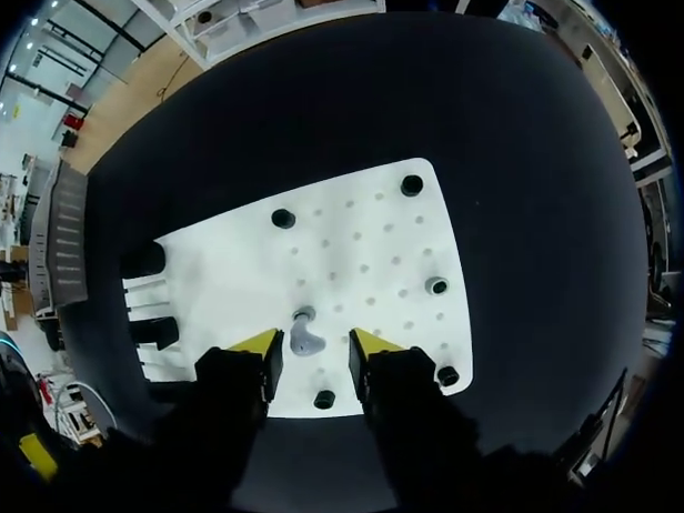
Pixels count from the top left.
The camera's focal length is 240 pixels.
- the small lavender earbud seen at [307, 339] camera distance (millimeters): 110
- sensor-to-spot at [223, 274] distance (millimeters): 150
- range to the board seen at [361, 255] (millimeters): 139
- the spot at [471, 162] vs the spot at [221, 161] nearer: spot at [471, 162]
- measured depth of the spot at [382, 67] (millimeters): 147
